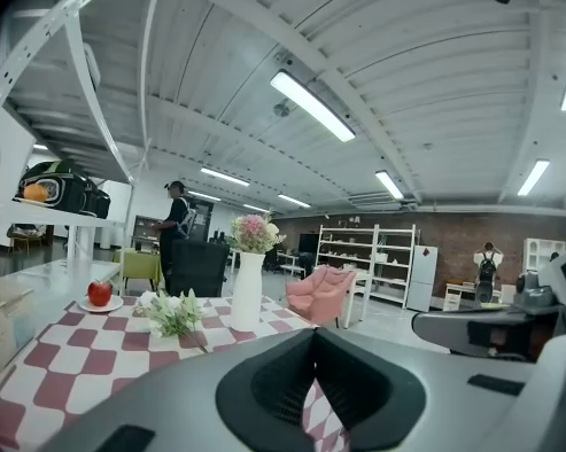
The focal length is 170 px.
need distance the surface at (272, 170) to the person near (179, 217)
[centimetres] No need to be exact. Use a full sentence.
In the real scene, the surface at (272, 170) and the person near (179, 217) are separated by 256 centimetres, point to point.
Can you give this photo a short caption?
Checkered table in a busy workshop
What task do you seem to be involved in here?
Possibly arranging things on a table
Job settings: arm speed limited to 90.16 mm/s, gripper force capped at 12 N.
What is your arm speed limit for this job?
Your arm speed is limited to 90.16 mm/s.
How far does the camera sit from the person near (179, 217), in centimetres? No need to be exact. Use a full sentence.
The camera's distance to the person near (179, 217) comes out to 249 centimetres.
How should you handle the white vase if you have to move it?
Grip gently and keep it upright
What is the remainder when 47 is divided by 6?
5
